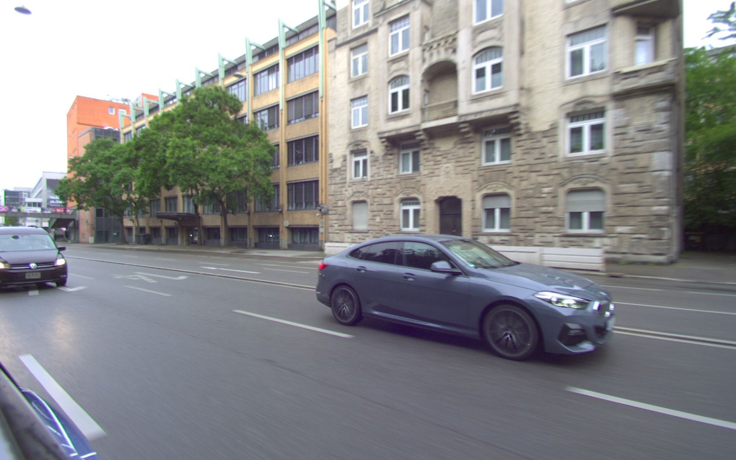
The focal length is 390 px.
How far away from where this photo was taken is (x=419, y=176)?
2236 centimetres

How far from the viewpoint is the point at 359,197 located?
1002 inches

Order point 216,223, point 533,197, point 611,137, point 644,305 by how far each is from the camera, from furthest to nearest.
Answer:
1. point 216,223
2. point 533,197
3. point 611,137
4. point 644,305

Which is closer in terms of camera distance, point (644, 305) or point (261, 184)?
point (644, 305)

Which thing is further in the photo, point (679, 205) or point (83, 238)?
point (83, 238)

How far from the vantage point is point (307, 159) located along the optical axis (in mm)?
37103

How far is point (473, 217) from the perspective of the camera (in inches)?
796

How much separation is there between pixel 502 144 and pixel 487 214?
3561 millimetres

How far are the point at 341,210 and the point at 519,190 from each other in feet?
39.3

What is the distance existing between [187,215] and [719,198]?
50.2 metres

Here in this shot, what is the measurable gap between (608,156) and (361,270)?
14873 mm

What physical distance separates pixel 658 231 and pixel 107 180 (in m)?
68.4

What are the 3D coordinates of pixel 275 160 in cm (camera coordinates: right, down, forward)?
(-970, -709, 4039)

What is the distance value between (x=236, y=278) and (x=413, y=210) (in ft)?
41.7

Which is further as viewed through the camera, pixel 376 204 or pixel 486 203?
pixel 376 204

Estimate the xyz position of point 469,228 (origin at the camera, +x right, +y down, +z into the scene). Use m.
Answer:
(5.30, -0.10, 20.38)

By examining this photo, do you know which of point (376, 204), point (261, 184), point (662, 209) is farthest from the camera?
point (261, 184)

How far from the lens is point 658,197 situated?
1520 cm

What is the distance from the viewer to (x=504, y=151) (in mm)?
19779

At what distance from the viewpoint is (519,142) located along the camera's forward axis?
61.1ft

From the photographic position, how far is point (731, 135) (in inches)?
945

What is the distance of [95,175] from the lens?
48.8 metres

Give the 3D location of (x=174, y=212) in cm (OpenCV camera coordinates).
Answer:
(-2845, -257, 5685)
